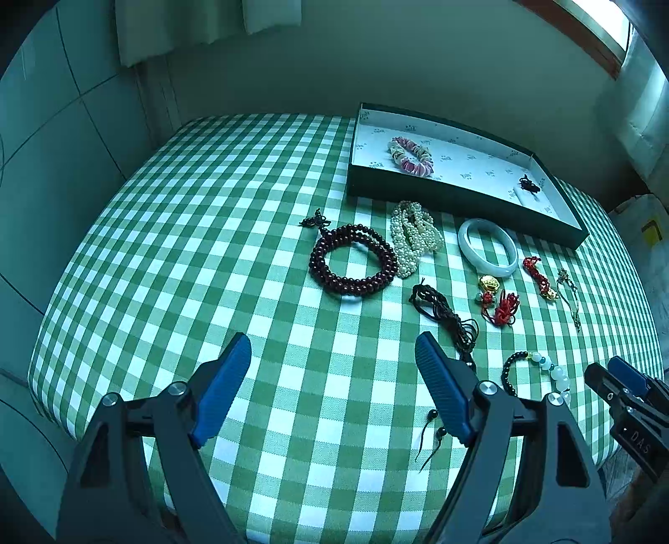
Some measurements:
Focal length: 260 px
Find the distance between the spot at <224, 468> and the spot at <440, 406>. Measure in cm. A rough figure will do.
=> 13
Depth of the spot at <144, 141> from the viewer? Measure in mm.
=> 478
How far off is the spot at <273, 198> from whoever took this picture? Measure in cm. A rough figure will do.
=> 24
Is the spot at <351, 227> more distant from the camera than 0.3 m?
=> no
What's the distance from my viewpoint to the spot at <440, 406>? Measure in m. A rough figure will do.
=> 0.08
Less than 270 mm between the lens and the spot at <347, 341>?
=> yes
